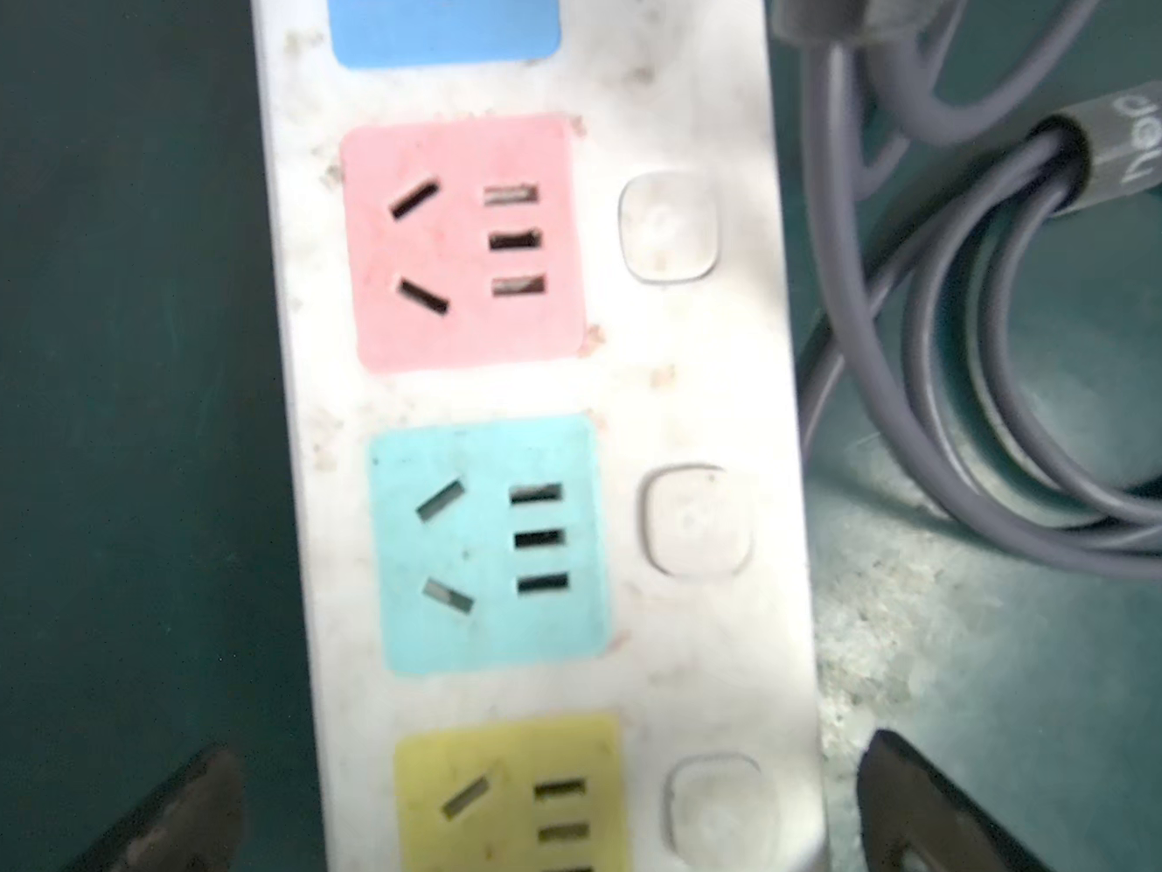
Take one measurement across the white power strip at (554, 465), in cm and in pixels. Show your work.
Real size ≈ 7.5 cm
Opposite edges: (294, 488), (798, 445)
Size in pixels = √((798 - 294)² + (488 - 445)²) = 506 px
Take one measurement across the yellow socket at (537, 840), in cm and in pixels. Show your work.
Real size ≈ 3.3 cm
Opposite edges: (402, 855), (629, 831)
Size in pixels = √((629 - 402)² + (855 - 831)²) = 228 px
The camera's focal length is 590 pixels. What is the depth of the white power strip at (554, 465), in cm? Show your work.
Distance from the camera = focal length × real size / size in pixels = 590 × 7.5 / 506 = 8.7 cm
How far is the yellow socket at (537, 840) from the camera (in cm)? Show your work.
Distance from the camera = focal length × real size / size in pixels = 590 × 3.3 / 228 = 8.5 cm
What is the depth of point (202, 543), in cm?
11.6
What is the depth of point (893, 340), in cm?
12.3
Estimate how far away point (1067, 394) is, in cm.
12.5
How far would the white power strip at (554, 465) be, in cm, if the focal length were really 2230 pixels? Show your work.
Distance from the camera = focal length × real size / size in pixels = 2230 × 7.5 / 506 = 33.1 cm
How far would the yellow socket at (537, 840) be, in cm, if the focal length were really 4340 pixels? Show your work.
Distance from the camera = focal length × real size / size in pixels = 4340 × 3.3 / 228 = 62.8 cm
